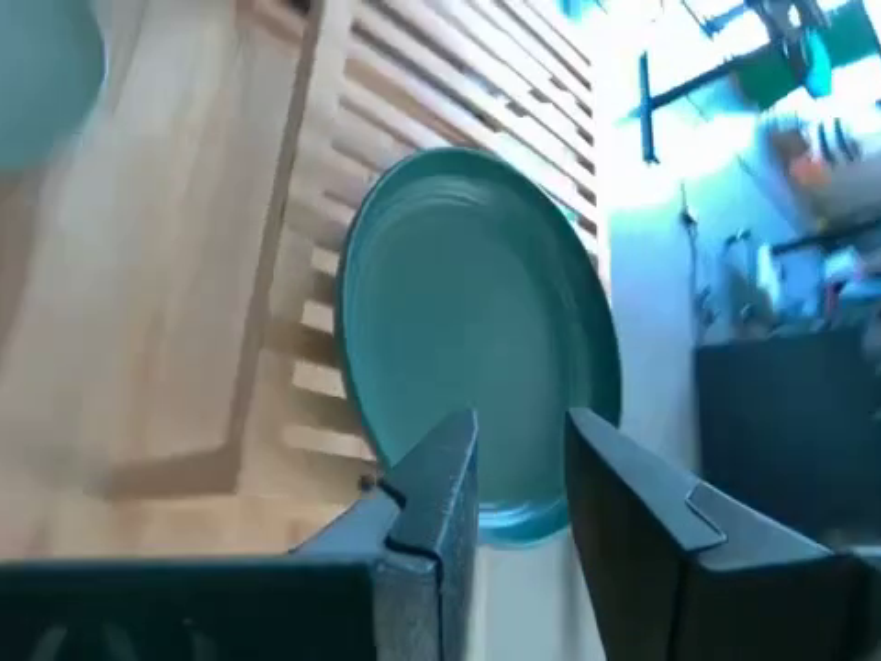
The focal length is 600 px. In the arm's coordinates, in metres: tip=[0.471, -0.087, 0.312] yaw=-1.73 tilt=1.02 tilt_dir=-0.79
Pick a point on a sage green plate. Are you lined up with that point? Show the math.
Sage green plate: at (474, 313)
Spot straight below the gripper: (89, 529)
Gap right in the picture ≈ 0.116 m
Gap up in the picture ≈ 0.107 m
Picture right, in the arm's axes = (cos(yaw), sin(yaw)) = (cos(-1.73), sin(-1.73)) = (-0.159, -0.987)
Picture up, in the arm's axes = (-sin(yaw), cos(yaw)) = (0.987, -0.159)
Move = gap right · picture right + gap up · picture up = 0.116 · (-0.159, -0.987) + 0.107 · (0.987, -0.159) = (0.087, -0.132) m
Target = tip + move = (0.471, -0.087) + (0.087, -0.132) = (0.558, -0.219) m
Distance to move = √(0.087² + (-0.132)²) = 0.158 m
Lined up (within 0.02 m)? 0.158 ≥ 0.02, so no
